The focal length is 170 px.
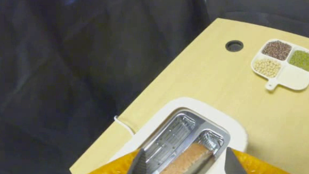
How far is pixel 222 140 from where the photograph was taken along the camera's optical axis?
15.8cm

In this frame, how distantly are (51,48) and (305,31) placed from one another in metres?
0.893

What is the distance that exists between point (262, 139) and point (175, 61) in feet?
1.195

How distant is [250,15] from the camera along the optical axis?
583 mm

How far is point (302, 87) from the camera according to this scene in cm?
28.2

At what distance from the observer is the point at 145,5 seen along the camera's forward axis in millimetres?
579

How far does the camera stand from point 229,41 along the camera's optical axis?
0.506 meters

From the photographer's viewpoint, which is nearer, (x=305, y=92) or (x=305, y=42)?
(x=305, y=92)

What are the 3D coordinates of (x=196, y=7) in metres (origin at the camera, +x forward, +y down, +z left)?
(0.687, -0.405, -0.171)

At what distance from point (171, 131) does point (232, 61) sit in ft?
1.100

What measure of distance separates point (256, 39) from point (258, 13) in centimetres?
20.9

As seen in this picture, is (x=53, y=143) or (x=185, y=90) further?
(x=53, y=143)

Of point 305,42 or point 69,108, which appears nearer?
point 305,42

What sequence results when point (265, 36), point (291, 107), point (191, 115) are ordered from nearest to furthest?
point (191, 115) < point (291, 107) < point (265, 36)

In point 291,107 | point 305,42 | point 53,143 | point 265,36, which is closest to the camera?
point 291,107

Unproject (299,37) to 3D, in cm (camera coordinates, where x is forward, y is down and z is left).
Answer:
(38.3, -18.1, -43.9)

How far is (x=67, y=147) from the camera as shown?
60.3 cm

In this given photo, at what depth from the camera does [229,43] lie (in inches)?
19.74

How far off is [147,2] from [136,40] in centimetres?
16.8

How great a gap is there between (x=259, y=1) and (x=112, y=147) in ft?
2.456

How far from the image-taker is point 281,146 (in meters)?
0.247

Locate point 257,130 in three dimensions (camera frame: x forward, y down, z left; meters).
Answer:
(0.292, 0.102, -0.198)

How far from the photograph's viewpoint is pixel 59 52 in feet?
1.588
